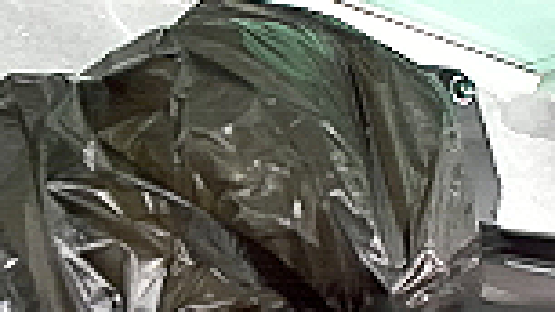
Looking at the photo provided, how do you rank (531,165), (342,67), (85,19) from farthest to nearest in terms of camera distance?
(531,165), (85,19), (342,67)

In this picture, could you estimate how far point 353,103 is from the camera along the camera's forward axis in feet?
0.497

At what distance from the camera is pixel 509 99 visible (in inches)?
45.42

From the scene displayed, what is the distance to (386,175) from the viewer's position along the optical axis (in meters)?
0.137

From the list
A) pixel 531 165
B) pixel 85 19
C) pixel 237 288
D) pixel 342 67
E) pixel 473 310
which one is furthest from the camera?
pixel 531 165

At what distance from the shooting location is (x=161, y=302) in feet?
0.434

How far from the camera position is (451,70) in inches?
24.38

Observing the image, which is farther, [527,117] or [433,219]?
[527,117]

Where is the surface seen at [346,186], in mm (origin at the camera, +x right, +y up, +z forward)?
(26, -12, 125)

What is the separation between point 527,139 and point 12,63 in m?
1.495

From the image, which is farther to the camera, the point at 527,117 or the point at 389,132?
the point at 527,117

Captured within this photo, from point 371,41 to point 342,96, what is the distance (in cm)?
5.4

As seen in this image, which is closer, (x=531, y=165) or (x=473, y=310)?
(x=473, y=310)

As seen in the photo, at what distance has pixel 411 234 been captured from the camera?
0.129m

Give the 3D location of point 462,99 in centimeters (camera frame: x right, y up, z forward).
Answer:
(34.2, 10.4, 61.0)

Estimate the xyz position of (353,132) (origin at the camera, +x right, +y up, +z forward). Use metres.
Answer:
(0.032, 0.010, 0.140)

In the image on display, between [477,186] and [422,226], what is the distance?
1.745 feet

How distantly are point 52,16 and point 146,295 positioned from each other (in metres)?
0.741

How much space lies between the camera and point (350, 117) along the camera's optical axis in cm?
14.4

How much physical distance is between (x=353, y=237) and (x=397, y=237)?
2.0 cm

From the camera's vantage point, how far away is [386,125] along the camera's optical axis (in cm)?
14.6

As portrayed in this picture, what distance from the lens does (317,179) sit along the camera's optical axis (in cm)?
12.6
